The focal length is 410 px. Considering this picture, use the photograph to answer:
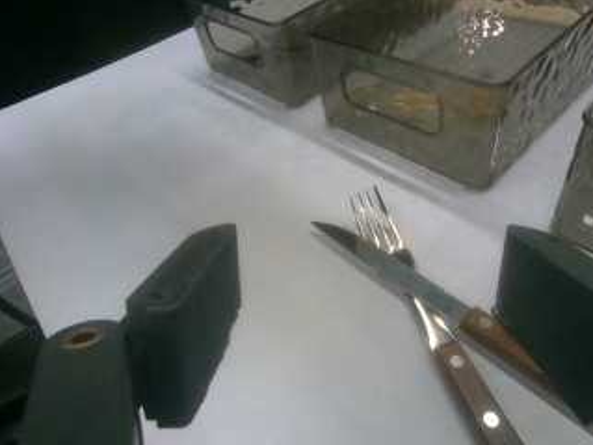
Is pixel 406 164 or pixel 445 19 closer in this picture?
pixel 406 164

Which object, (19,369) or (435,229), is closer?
(435,229)

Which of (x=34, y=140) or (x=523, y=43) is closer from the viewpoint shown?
(x=523, y=43)

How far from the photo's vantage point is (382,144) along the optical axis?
29.7cm

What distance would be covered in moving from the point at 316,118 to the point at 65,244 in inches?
8.48

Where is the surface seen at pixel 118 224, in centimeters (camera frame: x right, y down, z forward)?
(-12.9, 0.1, 30.5)

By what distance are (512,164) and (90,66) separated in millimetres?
1117

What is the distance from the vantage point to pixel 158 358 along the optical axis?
6.7 centimetres

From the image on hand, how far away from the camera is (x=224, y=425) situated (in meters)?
0.19

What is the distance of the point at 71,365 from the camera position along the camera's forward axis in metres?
0.06

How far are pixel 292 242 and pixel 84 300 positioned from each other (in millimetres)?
133

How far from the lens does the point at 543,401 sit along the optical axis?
0.539 ft

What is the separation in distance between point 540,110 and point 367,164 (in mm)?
119

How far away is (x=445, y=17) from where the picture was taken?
0.39 m

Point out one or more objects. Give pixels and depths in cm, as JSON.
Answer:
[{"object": "fork", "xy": [380, 224], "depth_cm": 25.2}, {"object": "knife", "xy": [385, 269], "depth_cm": 22.3}]

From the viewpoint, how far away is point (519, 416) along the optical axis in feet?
0.53

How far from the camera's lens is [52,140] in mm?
410

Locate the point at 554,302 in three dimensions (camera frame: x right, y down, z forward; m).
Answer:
(0.050, 0.016, 0.074)
